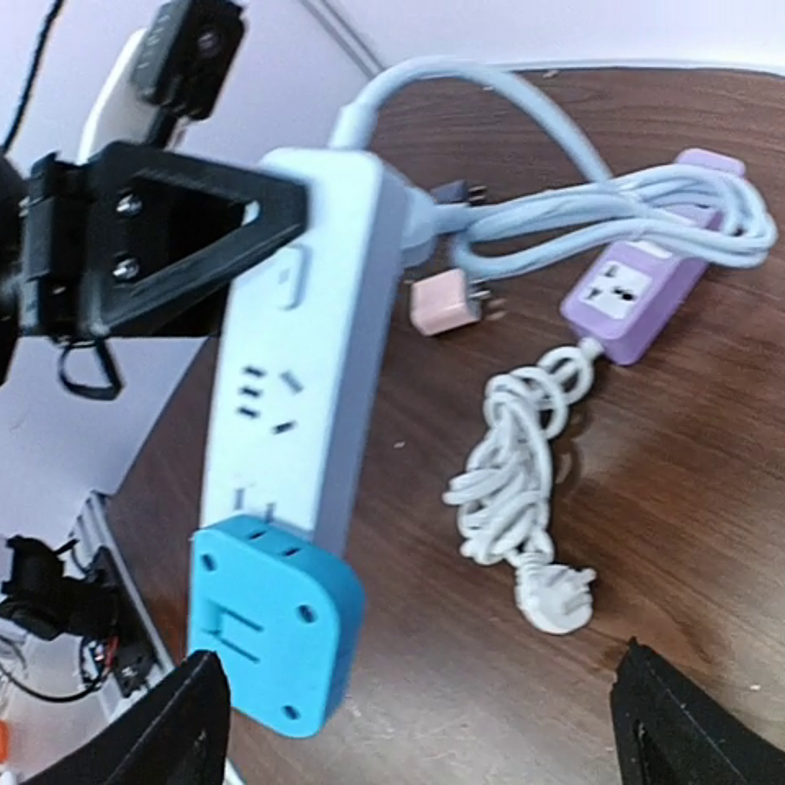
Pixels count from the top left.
(1) To swap the places of the white plug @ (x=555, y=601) and the pale blue power strip, which way in the image must the white plug move, right or left?
Solution: left
(2) Counting the white plug and the pale blue power strip, how many lie further right in the image than the pale blue power strip: one or none?
Solution: one
